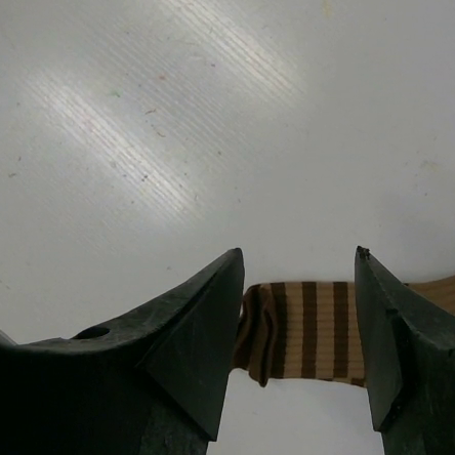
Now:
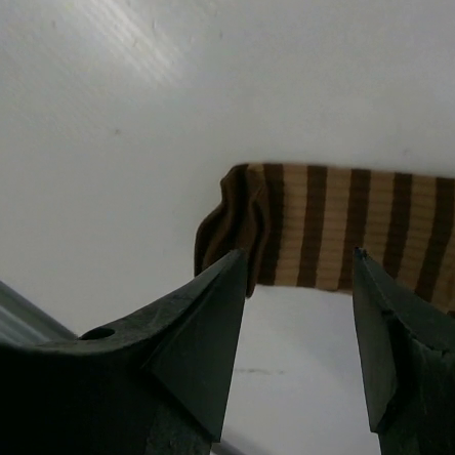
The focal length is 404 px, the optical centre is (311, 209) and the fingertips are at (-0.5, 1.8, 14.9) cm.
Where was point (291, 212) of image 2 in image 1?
[293, 317]
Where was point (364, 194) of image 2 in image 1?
[344, 300]
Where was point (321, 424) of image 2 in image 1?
out of view
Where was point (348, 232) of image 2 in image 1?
[336, 329]
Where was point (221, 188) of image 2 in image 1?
[243, 302]
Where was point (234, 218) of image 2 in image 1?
[251, 324]
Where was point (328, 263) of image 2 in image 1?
[324, 356]
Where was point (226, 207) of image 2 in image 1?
[246, 316]
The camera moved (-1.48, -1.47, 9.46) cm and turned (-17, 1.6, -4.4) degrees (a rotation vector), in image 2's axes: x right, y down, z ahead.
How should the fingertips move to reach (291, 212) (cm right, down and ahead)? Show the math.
Same point in image 1: (293, 317)
Lens distortion: small
Without the rotation = (293, 317) rotated by (17, -1.6, 4.4) degrees = (279, 193)
Parallax in y = 193 - 212 = -19 px
Pixels from centre = 193 - 209 = -16 px
Depth = (focal length · move down - pixels from centre · move ahead) / parallax = (404 · (-1.47) - (-16) · 9.46) / (-19) = (-593.88 - (-151.36)) / (-19) = -442.52 / (-19) = 23.3 cm
Right of the camera = (x - centre x) · depth / focal length = (291 - 311) · 23.3 / 404 = -1.2 cm
Down from the camera = (y - centre y) · depth / focal length = (212 - 209) · 23.3 / 404 = 0.2 cm
From the fingertips = (right, down, depth) - fingertips = (-1.2, 0.2, 23.3) - (-0.5, 1.8, 14.9) = (-0.7, -1.6, 8.4) cm
If I closed now, would that point be between the fingertips? no
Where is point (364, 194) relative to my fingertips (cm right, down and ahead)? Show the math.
Same point in image 1: (344, 300)
Lens distortion: small
Without the rotation = (344, 300) rotated by (17, -1.6, 4.4) degrees = (330, 180)
Parallax in x = 330 - 364 = -34 px
Pixels from centre = 330 - 311 = 19 px
Depth = (focal length · move right - pixels from centre · move ahead) / parallax = (404 · (-1.48) - 19 · 9.46) / (-34) = (-597.92 - 179.74) / (-34) = -777.66 / (-34) = 22.9 cm
Right of the camera = (x - centre x) · depth / focal length = (364 - 311) · 22.9 / 404 = 3.0 cm
Down from the camera = (y - centre y) · depth / focal length = (194 - 209) · 22.9 / 404 = -0.9 cm
From the fingertips = (right, down, depth) - fingertips = (3.0, -0.9, 22.9) - (-0.5, 1.8, 14.9) = (3.5, -2.7, 8.0) cm
If I closed now, would that point be between the fingertips? no
